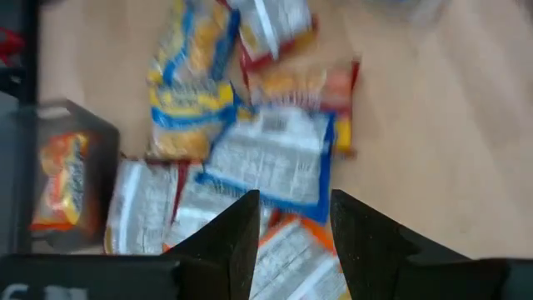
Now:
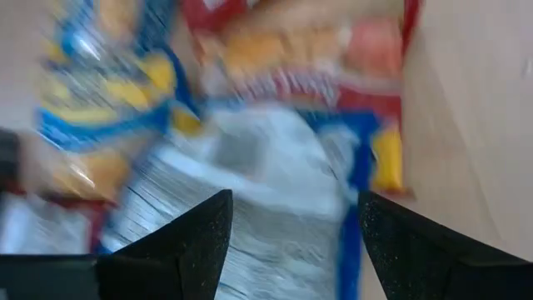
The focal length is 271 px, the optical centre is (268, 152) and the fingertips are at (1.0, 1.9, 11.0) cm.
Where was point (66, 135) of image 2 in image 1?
[170, 122]
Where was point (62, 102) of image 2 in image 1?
[168, 105]
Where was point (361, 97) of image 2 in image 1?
[331, 107]
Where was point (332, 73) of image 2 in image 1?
[318, 95]
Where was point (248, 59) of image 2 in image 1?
[275, 86]
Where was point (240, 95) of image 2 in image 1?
[272, 104]
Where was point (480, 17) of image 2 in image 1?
[389, 72]
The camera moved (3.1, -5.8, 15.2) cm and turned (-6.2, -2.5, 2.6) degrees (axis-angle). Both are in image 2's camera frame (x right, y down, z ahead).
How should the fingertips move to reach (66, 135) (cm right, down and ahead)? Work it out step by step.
Same point in image 1: (170, 122)
Lens distortion: small
Without the rotation = (170, 122) rotated by (6.2, 2.5, -2.6) degrees = (180, 97)
Shift in x = 180 - 66 = 114 px
Pixels from centre = 180 - 268 = -88 px
Depth = (focal length * move right - pixels from centre * move ahead) / shift = (271 * 3.1 - (-88) * 15.2) / 114 = (840.1 - (-1337.6)) / 114 = 2177.7 / 114 = 19.1 cm
Right of the camera ~ -14.5 cm
Down from the camera ~ -1.2 cm
From the fingertips = (right, down, depth) - fingertips = (-14.5, -1.2, 19.1) - (1.0, 1.9, 11.0) = (-15.5, -3.1, 8.1) cm
Between the fingers? no
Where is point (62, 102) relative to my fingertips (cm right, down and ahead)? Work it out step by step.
Same point in image 1: (168, 105)
Lens distortion: small
Without the rotation = (168, 105) rotated by (6.2, 2.5, -2.6) degrees = (176, 79)
Shift in x = 176 - 62 = 114 px
Pixels from centre = 176 - 268 = -92 px
Depth = (focal length * move right - pixels from centre * move ahead) / shift = (271 * 3.1 - (-92) * 15.2) / 114 = (840.1 - (-1398.4)) / 114 = 2238.5 / 114 = 19.6 cm
Right of the camera ~ -15.1 cm
Down from the camera ~ -3.7 cm
From the fingertips = (right, down, depth) - fingertips = (-15.1, -3.7, 19.6) - (1.0, 1.9, 11.0) = (-16.1, -5.6, 8.6) cm
Between the fingers? no
